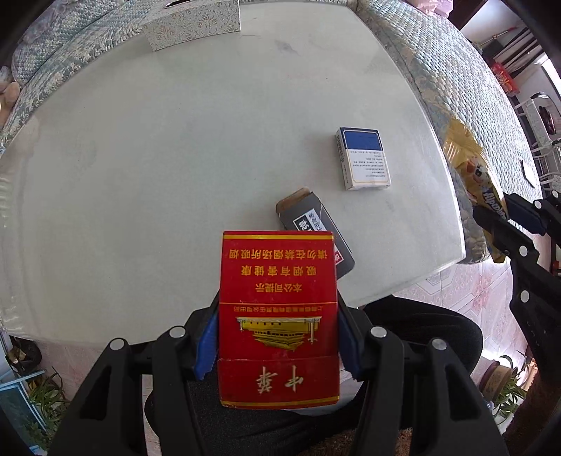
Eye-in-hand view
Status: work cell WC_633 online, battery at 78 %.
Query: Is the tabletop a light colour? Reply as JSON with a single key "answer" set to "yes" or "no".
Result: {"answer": "yes"}
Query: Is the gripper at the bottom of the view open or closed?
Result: It is closed around an item it is holding.
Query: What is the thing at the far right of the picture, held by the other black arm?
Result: It is a shiny gold-yellow packet or wrapper.
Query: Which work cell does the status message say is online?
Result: WC_633
Query: Where along the depth axis is the red cigarette pack at x=278, y=315, counting from the camera (cm)? Number only.
Result: 9.0
